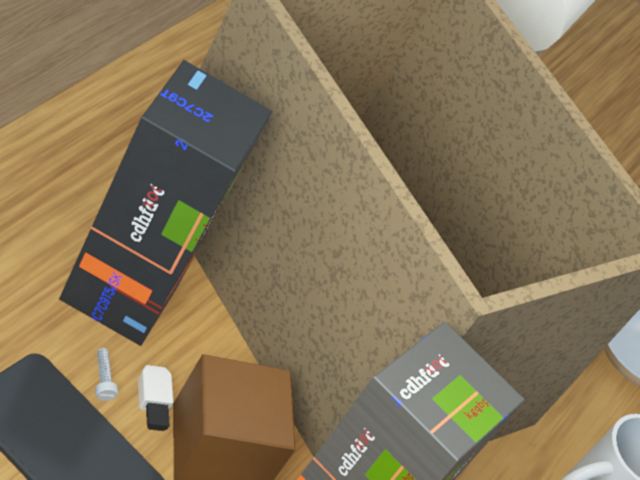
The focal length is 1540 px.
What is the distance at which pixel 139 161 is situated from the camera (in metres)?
0.986

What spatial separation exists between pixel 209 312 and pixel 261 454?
16.1cm

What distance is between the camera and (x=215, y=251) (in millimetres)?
1151

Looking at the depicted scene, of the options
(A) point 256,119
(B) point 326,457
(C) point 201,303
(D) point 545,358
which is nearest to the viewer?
(B) point 326,457

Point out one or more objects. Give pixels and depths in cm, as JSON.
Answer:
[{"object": "bolt", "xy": [106, 383], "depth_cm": 104.9}, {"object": "box", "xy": [163, 200], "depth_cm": 100.1}]

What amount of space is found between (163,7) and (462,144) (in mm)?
1596

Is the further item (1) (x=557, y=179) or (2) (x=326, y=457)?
(1) (x=557, y=179)

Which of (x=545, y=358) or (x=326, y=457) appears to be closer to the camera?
(x=326, y=457)

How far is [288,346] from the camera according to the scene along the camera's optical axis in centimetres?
109.8

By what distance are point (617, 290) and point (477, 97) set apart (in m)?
0.214

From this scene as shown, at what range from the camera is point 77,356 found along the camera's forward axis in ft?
3.520

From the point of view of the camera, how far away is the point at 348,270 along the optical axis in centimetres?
102.7

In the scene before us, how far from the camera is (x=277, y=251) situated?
1.087 metres

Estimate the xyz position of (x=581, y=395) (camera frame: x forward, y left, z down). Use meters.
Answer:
(1.245, -0.212, 0.126)

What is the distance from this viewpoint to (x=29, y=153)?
1174mm

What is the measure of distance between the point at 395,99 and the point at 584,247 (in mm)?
222

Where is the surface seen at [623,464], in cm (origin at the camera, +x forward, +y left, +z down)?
(110.8, -21.9, 16.2)

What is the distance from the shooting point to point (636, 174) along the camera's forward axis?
146.2cm
